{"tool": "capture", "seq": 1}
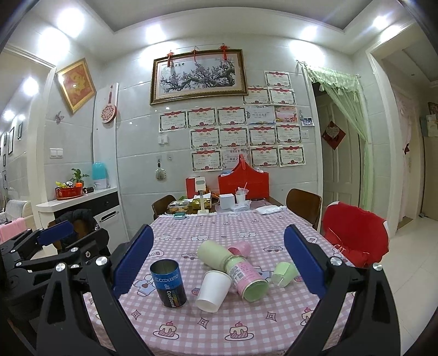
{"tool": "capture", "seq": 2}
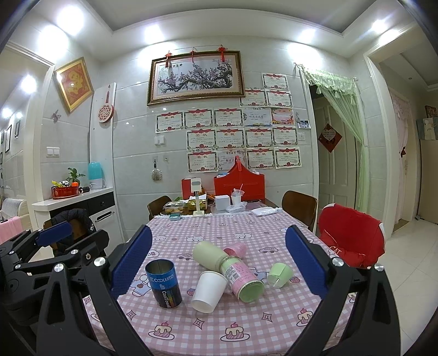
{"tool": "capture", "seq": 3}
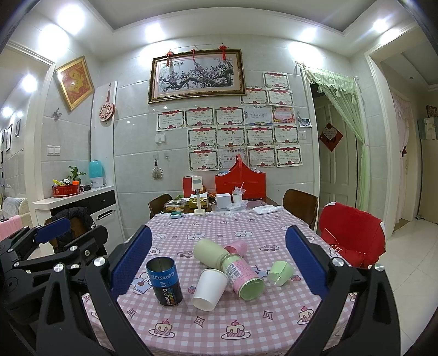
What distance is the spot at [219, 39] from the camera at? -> Around 1418 mm.
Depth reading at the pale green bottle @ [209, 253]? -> Around 462 mm.
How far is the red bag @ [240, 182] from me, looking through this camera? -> Around 1353 mm.
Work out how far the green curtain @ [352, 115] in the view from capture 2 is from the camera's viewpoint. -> Around 1466 mm.
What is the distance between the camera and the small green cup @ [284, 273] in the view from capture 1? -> Around 342 mm.
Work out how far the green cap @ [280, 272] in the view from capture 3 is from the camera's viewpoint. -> Around 344 mm.
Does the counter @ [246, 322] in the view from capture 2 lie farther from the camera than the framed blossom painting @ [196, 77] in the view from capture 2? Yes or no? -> No.
